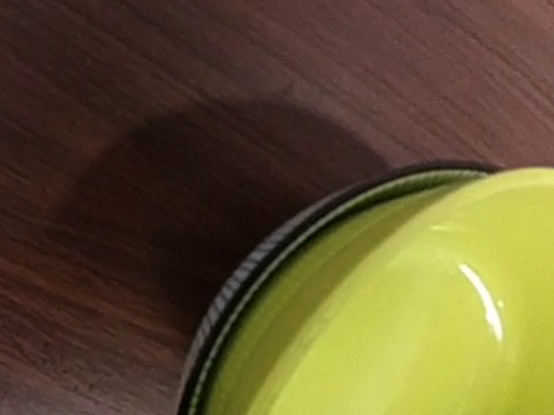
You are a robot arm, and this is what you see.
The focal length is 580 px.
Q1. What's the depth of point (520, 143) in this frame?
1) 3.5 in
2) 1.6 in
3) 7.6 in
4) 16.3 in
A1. 3) 7.6 in

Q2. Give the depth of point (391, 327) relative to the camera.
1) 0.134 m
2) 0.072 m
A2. 1) 0.134 m

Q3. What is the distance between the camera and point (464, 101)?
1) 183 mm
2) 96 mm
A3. 1) 183 mm

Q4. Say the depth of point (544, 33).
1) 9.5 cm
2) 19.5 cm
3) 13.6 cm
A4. 2) 19.5 cm

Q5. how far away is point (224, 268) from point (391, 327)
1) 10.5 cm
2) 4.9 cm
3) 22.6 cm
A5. 2) 4.9 cm

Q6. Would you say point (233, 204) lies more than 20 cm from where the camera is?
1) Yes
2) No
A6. 2) No

